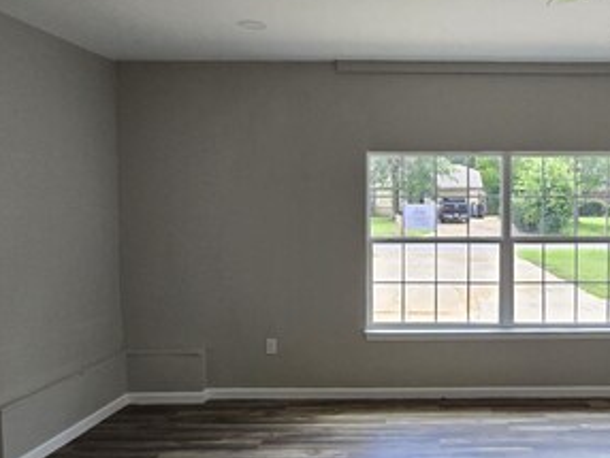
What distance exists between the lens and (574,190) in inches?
181

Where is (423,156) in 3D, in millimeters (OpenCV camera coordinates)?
(939, -566, 4845)

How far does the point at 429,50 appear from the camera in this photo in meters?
4.29

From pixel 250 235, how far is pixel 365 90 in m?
1.41

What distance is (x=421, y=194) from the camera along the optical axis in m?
4.87

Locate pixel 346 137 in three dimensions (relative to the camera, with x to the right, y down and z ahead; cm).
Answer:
(35, -70, 487)

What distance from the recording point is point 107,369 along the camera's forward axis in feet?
16.3

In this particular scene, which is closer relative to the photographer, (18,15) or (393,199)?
(18,15)

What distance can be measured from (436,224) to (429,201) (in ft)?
0.62

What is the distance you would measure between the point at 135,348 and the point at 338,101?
2430 mm

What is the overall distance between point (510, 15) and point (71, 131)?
2971mm

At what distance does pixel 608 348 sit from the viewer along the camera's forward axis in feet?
14.6

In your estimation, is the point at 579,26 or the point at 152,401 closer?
the point at 579,26

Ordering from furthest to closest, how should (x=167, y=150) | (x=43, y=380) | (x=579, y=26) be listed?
(x=167, y=150)
(x=43, y=380)
(x=579, y=26)

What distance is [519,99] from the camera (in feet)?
15.0

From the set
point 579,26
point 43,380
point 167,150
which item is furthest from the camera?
point 167,150

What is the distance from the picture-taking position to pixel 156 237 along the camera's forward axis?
17.0ft

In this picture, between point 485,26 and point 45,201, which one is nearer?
point 485,26

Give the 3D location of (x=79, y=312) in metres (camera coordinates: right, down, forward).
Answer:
(-1.44, 0.57, 4.74)

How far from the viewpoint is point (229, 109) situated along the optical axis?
504 cm

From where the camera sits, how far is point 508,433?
3887mm

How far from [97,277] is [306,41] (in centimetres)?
224

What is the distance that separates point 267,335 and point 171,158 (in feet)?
4.99
